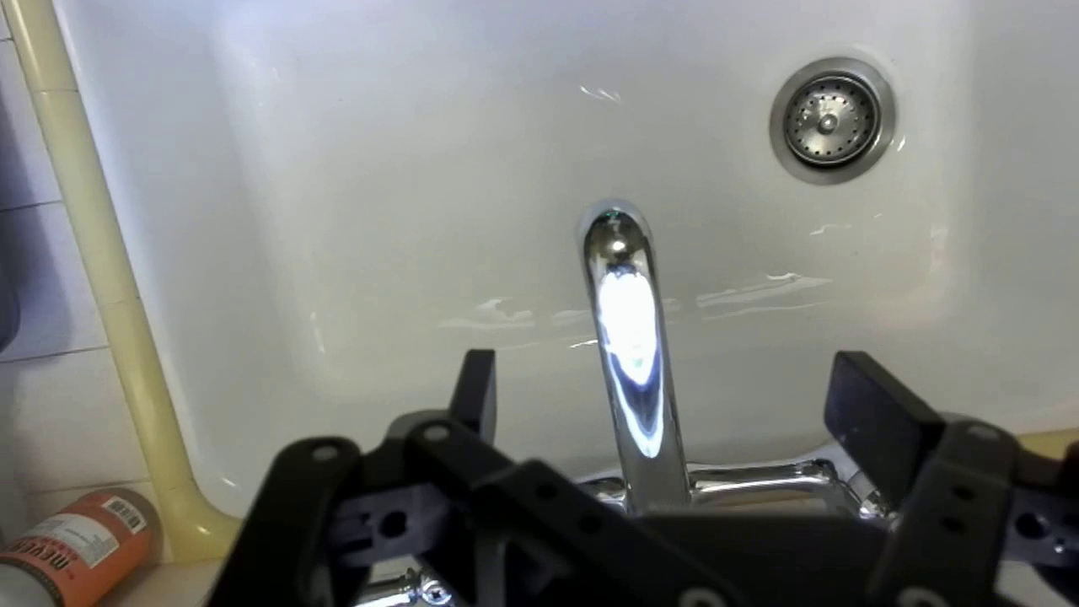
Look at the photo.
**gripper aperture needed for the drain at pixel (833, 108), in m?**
The drain at pixel (833, 108): about 0.11 m.

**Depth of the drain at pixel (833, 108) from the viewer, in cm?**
Depth: 56 cm.

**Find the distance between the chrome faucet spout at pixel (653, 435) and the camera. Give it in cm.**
Somewhere near 25 cm.

